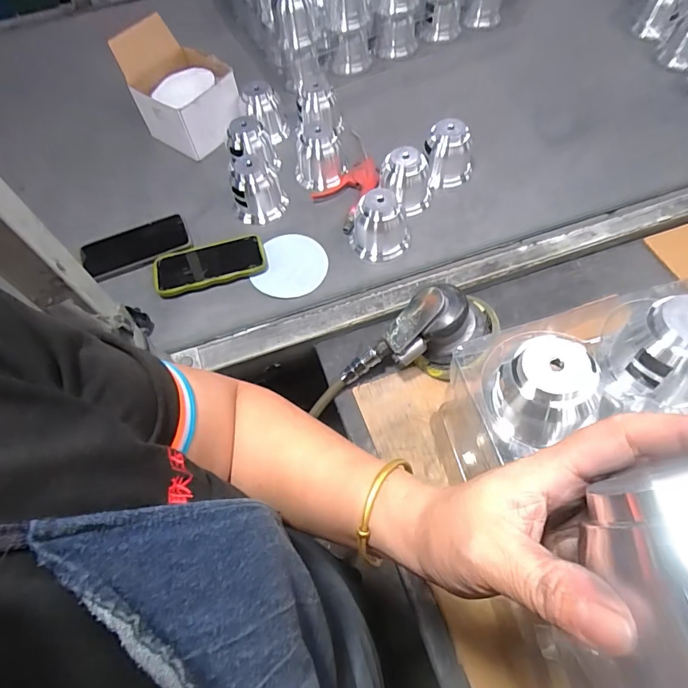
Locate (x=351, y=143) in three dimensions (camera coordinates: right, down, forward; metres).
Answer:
(0.014, -0.385, 0.856)

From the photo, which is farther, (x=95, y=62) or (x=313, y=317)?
(x=95, y=62)

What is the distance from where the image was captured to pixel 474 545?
0.171m

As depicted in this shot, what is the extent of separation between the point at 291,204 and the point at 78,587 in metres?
0.702

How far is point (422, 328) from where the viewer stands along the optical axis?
52.8 cm

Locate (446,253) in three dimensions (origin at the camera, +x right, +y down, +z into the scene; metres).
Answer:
(0.160, -0.141, 0.698)

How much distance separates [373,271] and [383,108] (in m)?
0.426

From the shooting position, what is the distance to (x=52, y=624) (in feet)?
0.481

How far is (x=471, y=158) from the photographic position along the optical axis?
0.755 m

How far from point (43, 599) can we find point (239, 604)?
7.6 cm

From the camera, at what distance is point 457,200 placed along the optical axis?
74.6cm

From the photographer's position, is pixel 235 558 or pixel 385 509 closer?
pixel 235 558

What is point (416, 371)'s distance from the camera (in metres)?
0.601

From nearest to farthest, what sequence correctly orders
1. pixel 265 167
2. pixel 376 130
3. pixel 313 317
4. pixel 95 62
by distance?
pixel 313 317
pixel 265 167
pixel 376 130
pixel 95 62

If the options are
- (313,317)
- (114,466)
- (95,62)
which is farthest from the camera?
(95,62)

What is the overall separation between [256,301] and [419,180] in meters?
0.309

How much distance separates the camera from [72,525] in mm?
165

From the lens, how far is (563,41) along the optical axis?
0.961 metres

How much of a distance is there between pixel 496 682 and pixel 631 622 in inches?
15.37

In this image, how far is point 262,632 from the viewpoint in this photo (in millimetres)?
195

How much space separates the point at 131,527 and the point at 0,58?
1460 millimetres

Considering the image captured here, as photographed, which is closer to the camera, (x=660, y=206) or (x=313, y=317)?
(x=313, y=317)

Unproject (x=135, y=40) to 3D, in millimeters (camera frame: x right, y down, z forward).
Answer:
(-378, -551, 811)
